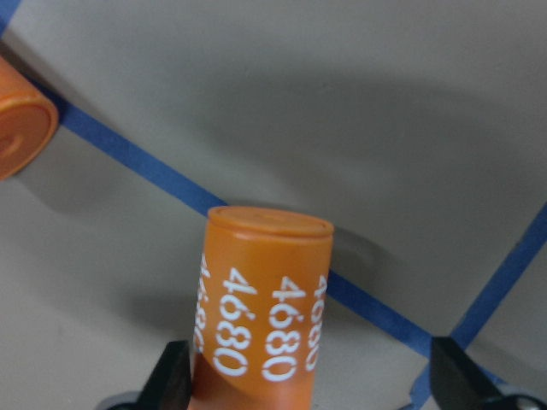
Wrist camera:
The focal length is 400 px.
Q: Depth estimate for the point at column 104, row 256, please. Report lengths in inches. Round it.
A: 7 in
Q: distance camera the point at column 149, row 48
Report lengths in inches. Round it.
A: 6 in
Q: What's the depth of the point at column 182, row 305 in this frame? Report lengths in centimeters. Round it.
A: 17 cm
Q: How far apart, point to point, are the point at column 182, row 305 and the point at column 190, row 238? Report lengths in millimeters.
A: 30 mm
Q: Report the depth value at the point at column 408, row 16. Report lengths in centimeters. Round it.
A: 16 cm
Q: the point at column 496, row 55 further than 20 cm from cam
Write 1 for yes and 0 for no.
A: 0
